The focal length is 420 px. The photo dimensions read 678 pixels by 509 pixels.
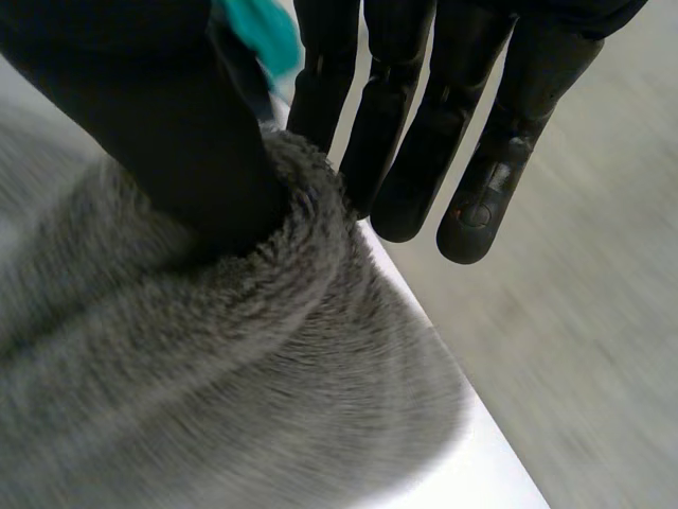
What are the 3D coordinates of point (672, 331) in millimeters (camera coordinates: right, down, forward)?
(395, 94, 485)

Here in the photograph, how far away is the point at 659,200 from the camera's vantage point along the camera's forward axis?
0.51m

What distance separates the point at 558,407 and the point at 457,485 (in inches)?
9.65

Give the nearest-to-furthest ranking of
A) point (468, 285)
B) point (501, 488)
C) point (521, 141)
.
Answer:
point (521, 141), point (501, 488), point (468, 285)

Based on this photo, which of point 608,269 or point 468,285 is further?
point 468,285

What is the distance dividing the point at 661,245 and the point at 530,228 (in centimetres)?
15.1

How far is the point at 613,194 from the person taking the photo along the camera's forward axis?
1.774 ft

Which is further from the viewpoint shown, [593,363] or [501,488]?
[593,363]

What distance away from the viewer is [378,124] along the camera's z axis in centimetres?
13.7

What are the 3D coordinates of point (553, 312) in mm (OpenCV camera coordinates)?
(292, 82, 556)

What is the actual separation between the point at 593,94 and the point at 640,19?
0.361ft

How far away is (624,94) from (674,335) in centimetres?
31.6

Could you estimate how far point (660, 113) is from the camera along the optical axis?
1.730 ft

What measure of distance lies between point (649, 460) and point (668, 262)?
9.13 inches

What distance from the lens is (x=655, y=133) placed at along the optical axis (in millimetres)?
527

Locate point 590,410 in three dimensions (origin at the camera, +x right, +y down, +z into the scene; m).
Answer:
(0.318, 0.199, 0.514)

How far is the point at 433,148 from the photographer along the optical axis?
12.8cm

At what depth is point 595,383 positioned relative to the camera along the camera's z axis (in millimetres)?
516

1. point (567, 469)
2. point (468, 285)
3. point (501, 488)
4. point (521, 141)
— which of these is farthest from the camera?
point (468, 285)

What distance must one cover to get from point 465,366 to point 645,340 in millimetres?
221

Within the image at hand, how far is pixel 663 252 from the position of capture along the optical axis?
50.2 cm

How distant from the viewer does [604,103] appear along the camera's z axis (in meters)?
0.56
